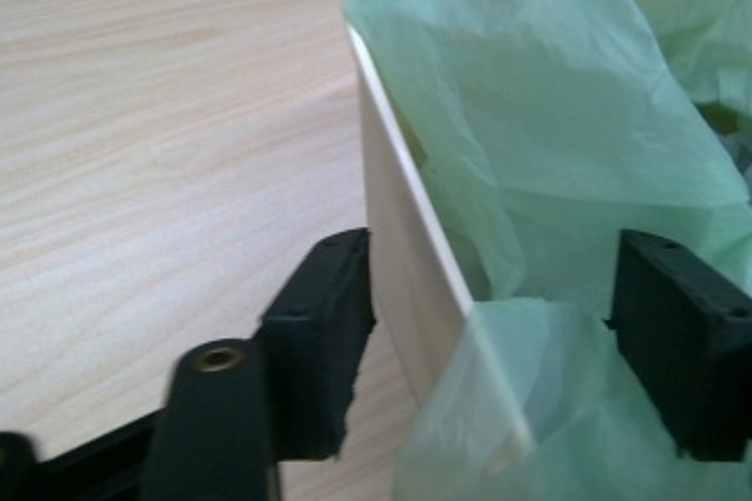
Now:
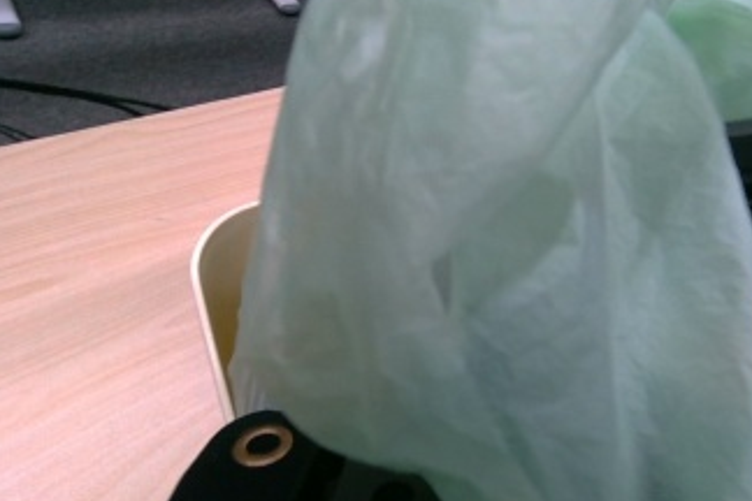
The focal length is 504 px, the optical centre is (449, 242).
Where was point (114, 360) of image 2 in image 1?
[280, 127]
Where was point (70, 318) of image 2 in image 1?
[235, 76]
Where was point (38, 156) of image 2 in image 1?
out of view
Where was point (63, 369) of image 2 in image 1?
[231, 129]
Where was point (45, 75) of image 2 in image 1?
out of view
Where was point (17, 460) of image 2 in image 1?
[195, 211]
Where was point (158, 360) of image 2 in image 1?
[324, 134]
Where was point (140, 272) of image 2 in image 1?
[303, 35]
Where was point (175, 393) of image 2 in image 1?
[341, 171]
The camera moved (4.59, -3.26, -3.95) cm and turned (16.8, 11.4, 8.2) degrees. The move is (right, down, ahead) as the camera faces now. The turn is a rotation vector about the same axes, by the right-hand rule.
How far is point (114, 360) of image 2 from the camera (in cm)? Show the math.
Same point in image 1: (280, 127)
Lens distortion: small
With the camera's turn undone = (280, 127) rotated by (-16.8, -11.4, -8.2) degrees = (157, 308)
Parallax in y = 308 - 360 = -52 px
Pixels from centre = 308 - 242 = 66 px
Depth = (focal length * move down - pixels from centre * move ahead) / parallax = (504 * (-3.26) - 66 * (-3.95)) / (-52) = (-1643.04 - (-260.7)) / (-52) = -1382.34 / (-52) = 26.6 cm
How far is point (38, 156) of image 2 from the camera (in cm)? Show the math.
Same point in image 1: out of view, so can't triangulate
Estimated depth: about 32.1 cm
